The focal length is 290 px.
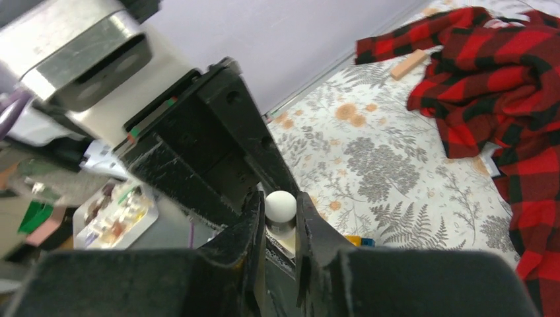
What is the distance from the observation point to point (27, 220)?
6.674 ft

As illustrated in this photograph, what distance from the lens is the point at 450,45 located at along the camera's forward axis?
1.523 ft

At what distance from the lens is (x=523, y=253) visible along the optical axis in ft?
1.135

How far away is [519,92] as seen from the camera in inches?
13.70

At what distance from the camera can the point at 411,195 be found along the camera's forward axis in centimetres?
47.1

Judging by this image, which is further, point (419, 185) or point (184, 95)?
point (419, 185)

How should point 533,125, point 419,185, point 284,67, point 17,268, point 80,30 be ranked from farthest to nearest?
point 17,268, point 284,67, point 419,185, point 533,125, point 80,30

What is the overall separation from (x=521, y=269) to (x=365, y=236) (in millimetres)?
204

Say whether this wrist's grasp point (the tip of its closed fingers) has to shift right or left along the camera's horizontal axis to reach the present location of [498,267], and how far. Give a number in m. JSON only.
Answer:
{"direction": "right", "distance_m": 0.026}

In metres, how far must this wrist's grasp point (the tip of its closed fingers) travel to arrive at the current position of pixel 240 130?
0.041

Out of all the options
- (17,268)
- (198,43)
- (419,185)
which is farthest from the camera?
(17,268)

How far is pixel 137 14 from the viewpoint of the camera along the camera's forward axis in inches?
4.34

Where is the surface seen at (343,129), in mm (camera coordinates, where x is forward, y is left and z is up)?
(603, -127, 69)

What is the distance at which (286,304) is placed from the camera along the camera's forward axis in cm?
48.4

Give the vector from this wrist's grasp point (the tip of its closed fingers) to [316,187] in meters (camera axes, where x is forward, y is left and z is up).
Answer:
(0.419, -0.068, -0.032)

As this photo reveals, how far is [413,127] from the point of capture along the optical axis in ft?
1.727

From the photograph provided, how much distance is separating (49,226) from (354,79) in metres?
2.255

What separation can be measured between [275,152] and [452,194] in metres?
0.389

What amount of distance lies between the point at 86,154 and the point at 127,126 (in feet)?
1.204

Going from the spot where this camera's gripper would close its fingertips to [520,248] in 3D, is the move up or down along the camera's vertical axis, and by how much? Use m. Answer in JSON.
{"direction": "down", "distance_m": 0.089}

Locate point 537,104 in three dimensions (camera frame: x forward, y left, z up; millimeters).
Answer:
(320, -288, 65)

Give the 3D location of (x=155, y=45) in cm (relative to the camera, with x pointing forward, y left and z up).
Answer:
(13.2, 5.9, 5.4)

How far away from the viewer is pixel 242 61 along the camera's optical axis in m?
0.692

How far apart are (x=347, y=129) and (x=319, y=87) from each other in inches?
6.33

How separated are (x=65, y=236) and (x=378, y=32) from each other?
2.343 metres

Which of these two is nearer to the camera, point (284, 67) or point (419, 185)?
point (419, 185)

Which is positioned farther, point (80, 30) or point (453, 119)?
point (453, 119)
